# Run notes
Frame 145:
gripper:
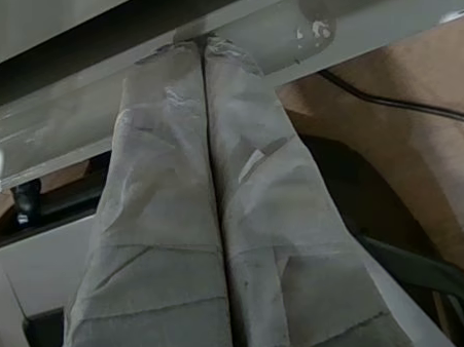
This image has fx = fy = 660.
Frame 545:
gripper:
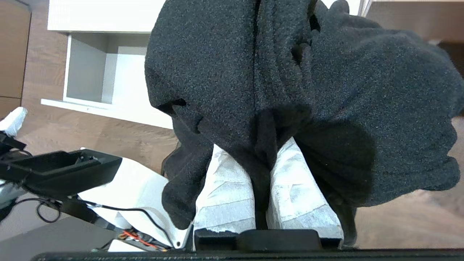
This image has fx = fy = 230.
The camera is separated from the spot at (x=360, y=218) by 0.98 m.
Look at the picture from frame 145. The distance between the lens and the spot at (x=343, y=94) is 0.75 m.
